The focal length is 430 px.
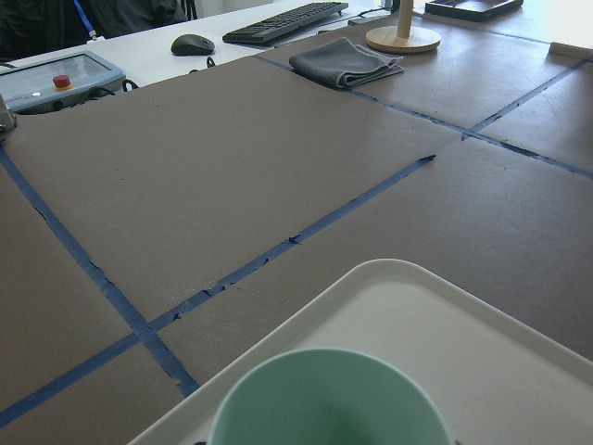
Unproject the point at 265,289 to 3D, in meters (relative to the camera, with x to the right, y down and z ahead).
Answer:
(-0.022, 0.045, 0.301)

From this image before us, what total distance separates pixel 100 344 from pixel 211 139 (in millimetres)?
277

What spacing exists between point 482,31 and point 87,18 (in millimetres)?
1173

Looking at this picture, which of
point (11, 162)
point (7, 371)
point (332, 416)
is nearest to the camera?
point (332, 416)

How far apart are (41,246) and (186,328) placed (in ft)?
0.516

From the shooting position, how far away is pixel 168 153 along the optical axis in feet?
1.510

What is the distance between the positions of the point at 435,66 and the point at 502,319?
514mm

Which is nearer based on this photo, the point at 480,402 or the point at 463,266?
the point at 480,402

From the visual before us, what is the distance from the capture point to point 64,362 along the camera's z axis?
0.256 meters

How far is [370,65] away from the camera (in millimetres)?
630

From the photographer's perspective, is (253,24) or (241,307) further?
(253,24)

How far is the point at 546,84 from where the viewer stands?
1.966 feet

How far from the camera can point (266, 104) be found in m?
0.561

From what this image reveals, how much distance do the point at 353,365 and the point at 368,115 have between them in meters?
0.398

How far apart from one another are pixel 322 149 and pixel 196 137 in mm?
145

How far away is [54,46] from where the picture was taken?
131.9 cm

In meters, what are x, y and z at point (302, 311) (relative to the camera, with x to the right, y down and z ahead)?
(0.003, 0.053, 0.266)

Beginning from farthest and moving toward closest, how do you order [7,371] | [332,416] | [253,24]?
[253,24] → [7,371] → [332,416]

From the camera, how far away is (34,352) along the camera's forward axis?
26.3 centimetres

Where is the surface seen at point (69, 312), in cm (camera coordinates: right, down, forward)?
(-15.2, 5.9, 28.8)

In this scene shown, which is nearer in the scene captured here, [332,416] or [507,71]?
[332,416]

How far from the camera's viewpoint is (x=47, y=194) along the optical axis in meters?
0.403

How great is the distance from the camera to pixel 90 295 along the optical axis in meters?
0.299
